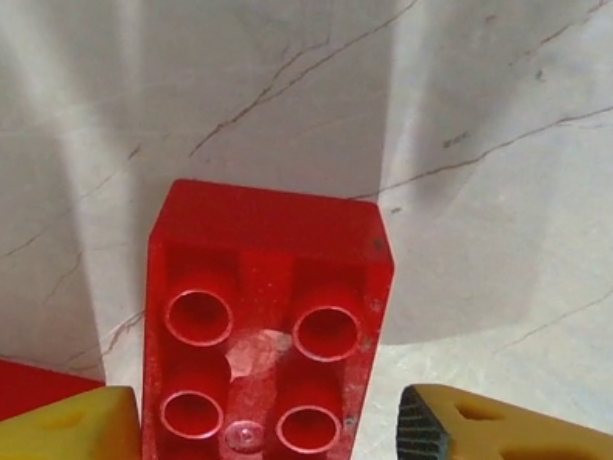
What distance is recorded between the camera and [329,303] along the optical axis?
7.9 cm

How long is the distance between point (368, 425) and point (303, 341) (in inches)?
1.68

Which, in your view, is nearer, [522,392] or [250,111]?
[250,111]

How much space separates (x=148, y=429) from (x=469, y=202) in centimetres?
5.9

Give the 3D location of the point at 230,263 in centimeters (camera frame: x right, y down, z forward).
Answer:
(-1.0, 0.4, 7.9)

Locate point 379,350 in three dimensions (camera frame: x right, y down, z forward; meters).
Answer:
(0.012, 0.021, 0.108)

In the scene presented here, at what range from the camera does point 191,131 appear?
8.9cm

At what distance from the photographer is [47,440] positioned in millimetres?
72

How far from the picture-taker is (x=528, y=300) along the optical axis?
4.09 inches

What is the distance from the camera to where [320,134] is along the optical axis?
0.090 meters

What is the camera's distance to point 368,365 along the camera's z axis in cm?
8.6

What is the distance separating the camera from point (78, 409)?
3.19 inches

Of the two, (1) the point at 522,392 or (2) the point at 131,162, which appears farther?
(1) the point at 522,392

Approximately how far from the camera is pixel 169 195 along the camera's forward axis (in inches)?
3.46

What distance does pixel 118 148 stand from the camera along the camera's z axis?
0.090m

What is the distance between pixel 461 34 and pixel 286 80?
2.5cm

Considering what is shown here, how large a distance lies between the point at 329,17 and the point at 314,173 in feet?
0.075

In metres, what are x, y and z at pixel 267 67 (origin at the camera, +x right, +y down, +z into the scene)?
(-0.006, -0.023, 0.085)

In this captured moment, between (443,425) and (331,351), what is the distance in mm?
16

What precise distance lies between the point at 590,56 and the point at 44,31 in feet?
0.250
